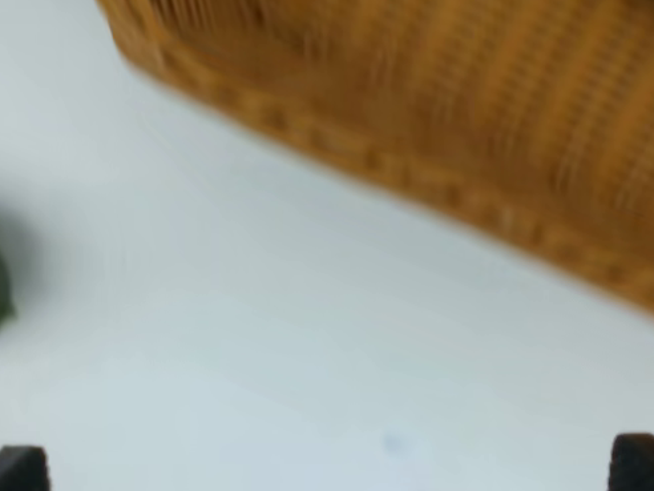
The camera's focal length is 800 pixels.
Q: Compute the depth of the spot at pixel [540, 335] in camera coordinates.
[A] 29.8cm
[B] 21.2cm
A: [A]
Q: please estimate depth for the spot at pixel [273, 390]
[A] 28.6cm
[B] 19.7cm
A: [A]
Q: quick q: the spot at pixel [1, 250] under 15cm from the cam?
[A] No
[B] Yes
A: [A]
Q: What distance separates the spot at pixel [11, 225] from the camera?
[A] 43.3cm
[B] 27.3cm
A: [B]
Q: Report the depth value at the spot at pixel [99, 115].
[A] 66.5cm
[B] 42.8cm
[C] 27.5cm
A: [C]
